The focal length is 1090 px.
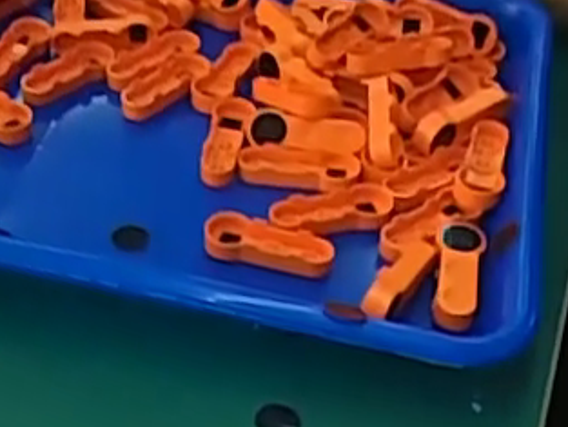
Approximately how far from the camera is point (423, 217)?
0.446m

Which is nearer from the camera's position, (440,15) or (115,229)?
(115,229)

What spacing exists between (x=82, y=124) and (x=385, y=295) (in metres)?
0.171

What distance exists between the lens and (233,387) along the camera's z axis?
379 millimetres

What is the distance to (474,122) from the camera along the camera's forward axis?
47.3 centimetres

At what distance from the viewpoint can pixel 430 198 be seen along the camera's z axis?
1.476 feet

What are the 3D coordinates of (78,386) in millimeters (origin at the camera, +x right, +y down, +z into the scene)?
(-71, 60, 372)

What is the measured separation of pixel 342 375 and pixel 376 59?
161 millimetres

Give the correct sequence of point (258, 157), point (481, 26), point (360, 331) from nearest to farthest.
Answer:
1. point (360, 331)
2. point (258, 157)
3. point (481, 26)

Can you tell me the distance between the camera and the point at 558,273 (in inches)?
17.15

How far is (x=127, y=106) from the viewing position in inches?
18.94

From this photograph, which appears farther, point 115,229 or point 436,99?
point 436,99

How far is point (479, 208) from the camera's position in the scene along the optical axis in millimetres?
442

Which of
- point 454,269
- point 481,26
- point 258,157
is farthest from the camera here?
point 481,26

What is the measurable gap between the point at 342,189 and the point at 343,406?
0.342ft

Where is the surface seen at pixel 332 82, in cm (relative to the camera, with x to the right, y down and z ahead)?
(2.1, -5.8, 49.5)

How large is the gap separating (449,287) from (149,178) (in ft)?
0.434

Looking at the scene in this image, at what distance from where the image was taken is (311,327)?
379 mm

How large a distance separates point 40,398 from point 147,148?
140 millimetres

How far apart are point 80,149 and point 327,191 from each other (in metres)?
0.110

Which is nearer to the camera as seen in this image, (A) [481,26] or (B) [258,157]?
(B) [258,157]

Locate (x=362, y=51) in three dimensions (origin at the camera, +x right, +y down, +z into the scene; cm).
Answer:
(3.4, -7.0, 48.7)

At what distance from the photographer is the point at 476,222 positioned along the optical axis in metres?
0.441
